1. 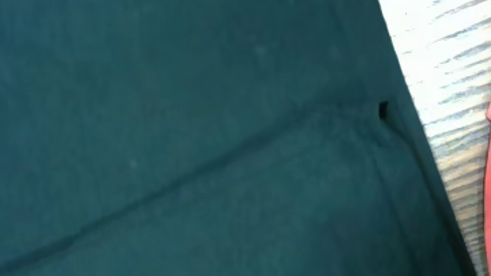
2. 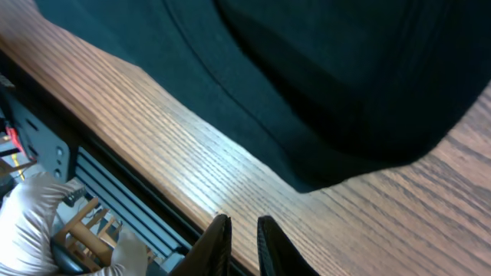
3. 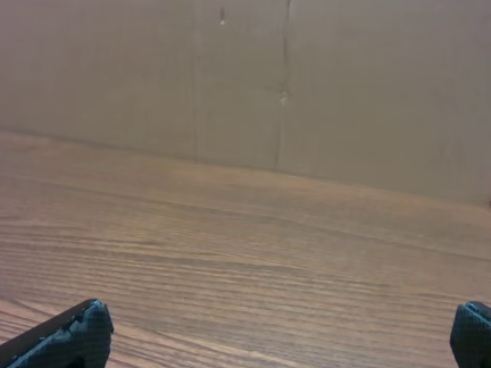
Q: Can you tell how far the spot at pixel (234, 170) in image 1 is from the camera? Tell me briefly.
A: Somewhere near 214 millimeters.
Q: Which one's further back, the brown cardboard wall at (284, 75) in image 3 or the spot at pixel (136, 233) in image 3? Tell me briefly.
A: Probably the brown cardboard wall at (284, 75) in image 3.
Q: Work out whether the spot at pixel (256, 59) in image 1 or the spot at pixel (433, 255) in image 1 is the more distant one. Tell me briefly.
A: Farther: the spot at pixel (256, 59) in image 1
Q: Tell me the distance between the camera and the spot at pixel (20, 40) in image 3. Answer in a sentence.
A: The camera is 676 millimeters from the spot at pixel (20, 40) in image 3.
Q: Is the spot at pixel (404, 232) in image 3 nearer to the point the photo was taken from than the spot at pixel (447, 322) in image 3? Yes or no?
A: No
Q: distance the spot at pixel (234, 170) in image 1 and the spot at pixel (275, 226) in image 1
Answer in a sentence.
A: It comes to 33 millimeters.
